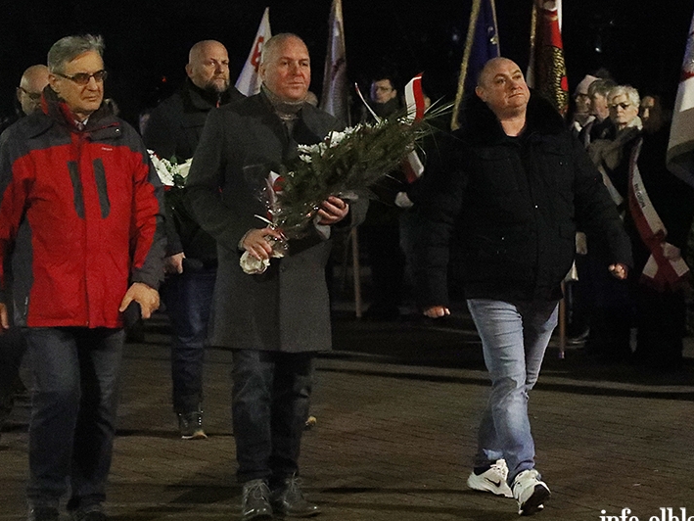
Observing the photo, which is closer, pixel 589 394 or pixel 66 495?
pixel 66 495

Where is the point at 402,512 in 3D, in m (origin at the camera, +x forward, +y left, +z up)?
(7.95, -0.26, -1.18)

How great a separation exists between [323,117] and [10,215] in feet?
5.33

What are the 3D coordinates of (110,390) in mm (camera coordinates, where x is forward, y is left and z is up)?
(7493, 1049, -575)

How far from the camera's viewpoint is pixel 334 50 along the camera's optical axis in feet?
55.7

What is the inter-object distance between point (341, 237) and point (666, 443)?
11687 mm

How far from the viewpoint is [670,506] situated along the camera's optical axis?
316 inches

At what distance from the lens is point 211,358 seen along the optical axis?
47.2ft

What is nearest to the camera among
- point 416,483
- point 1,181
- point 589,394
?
point 1,181

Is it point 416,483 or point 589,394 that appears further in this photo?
point 589,394

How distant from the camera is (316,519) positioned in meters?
7.81

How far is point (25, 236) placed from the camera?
24.1 ft

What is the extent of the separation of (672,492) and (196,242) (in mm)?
3189

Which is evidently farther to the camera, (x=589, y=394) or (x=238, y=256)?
(x=589, y=394)

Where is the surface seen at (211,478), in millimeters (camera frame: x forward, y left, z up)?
(8848, 706, -1138)

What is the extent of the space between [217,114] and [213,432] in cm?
311

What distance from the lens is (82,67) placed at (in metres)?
7.36

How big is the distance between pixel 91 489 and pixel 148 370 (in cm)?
614

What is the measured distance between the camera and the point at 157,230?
24.8 feet

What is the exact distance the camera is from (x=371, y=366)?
45.1 ft

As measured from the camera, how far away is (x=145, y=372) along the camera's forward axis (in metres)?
13.5

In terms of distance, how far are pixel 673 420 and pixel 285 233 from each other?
4.11m

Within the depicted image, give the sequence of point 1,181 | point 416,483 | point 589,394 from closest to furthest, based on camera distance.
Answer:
point 1,181 < point 416,483 < point 589,394
